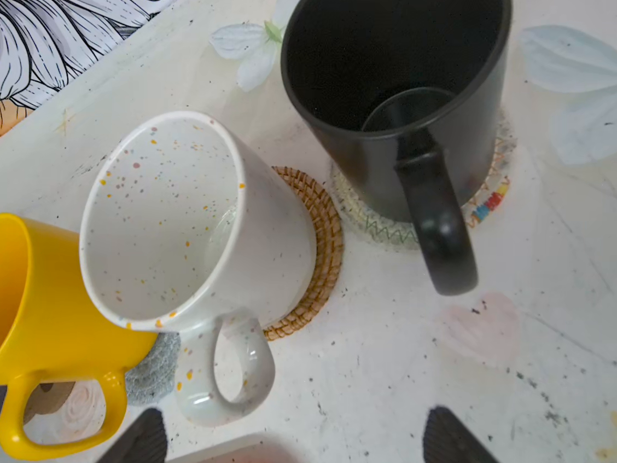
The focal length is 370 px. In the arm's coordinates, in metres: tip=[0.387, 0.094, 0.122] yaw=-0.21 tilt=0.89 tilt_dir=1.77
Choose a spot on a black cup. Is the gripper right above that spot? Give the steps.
Black cup: pixel (397, 29)
Going straight down, the gripper lands at: (385, 390)
Gap right in the image ≈ 0.032 m
Gap up in the image ≈ 0.151 m
Image right, in the arm's axes = (cos(yaw), sin(yaw)) = (cos(-0.21), sin(-0.21)) = (0.978, -0.208)
Image up, in the arm's axes = (-sin(yaw), cos(yaw)) = (0.208, 0.978)
Move = gap right × image right + gap up × image up = 0.032 × (0.978, -0.208) + 0.151 × (0.208, 0.978) = (0.063, 0.141) m
New position = tip + move = (0.387, 0.094) + (0.063, 0.141) = (0.450, 0.235) m
Length of the move = √(0.063² + 0.141²) = 0.154 m
Lined up (within 0.02 m)? 0.154 ≥ 0.02, so no
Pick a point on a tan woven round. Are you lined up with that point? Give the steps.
Tan woven round: pixel (306, 181)
Going straight down, the gripper lands at: (385, 390)
Gap right in the image ≈ -0.041 m
Gap up in the image ≈ 0.116 m
Image right, in the arm's axes = (cos(yaw), sin(yaw)) = (cos(-0.21), sin(-0.21)) = (0.978, -0.208)
Image up, in the arm's axes = (-sin(yaw), cos(yaw)) = (0.208, 0.978)
Move = gap right × image right + gap up × image up = -0.041 × (0.978, -0.208) + 0.116 × (0.208, 0.978) = (-0.016, 0.122) m
New position = tip + move = (0.387, 0.094) + (-0.016, 0.122) = (0.371, 0.216) m
Length of the move = √((-0.016)² + 0.122²) = 0.123 m
Lined up (within 0.02 m)? 0.123 ≥ 0.02, so no
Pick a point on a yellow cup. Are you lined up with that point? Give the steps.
Yellow cup: pixel (18, 328)
Going straight down, the gripper lands at: (385, 390)
Gap right in the image ≈ -0.143 m
Gap up in the image ≈ 0.028 m
Image right, in the arm's axes = (cos(yaw), sin(yaw)) = (cos(-0.21), sin(-0.21)) = (0.978, -0.208)
Image up, in the arm's axes = (-sin(yaw), cos(yaw)) = (0.208, 0.978)
Move = gap right × image right + gap up × image up = -0.143 × (0.978, -0.208) + 0.028 × (0.208, 0.978) = (-0.134, 0.057) m
New position = tip + move = (0.387, 0.094) + (-0.134, 0.057) = (0.253, 0.151) m
Length of the move = √((-0.134)² + 0.057²) = 0.146 m
Lined up (within 0.02 m)? 0.146 ≥ 0.02, so no
